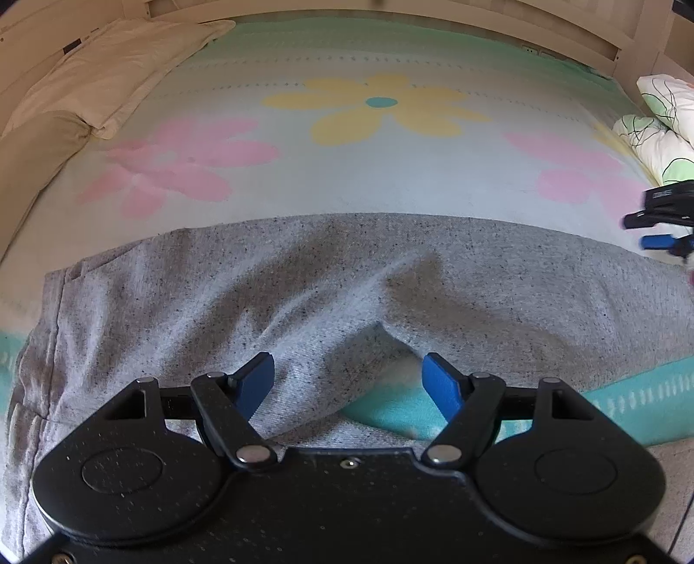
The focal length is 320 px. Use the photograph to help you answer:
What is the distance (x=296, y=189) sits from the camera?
319mm

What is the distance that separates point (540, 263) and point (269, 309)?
24.1cm

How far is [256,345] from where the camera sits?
19.6 cm

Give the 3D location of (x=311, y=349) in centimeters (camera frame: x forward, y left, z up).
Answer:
(17.6, 2.6, -3.3)

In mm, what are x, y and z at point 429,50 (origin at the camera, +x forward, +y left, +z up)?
(603, -171, 576)

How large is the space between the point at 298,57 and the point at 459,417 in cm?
71.5

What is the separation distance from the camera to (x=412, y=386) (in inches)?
8.32

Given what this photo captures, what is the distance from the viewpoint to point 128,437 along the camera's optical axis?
0.186 feet

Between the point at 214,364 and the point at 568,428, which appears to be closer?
the point at 568,428

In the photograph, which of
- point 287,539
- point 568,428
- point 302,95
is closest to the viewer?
point 287,539

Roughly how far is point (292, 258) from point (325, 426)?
125 mm

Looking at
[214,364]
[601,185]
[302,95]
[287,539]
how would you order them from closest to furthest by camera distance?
[287,539] < [214,364] < [601,185] < [302,95]

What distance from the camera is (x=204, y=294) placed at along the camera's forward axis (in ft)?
0.721

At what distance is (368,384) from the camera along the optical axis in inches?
7.87

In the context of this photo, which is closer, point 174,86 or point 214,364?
point 214,364

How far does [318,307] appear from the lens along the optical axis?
22.5 centimetres

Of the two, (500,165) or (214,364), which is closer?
(214,364)

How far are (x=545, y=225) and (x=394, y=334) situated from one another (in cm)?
24.1

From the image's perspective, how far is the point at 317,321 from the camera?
0.649 feet

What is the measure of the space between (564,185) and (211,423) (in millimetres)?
459

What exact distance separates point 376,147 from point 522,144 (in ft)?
0.744

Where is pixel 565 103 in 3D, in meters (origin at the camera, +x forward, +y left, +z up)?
(0.529, -0.472, 0.429)

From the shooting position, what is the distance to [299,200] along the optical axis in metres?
0.310
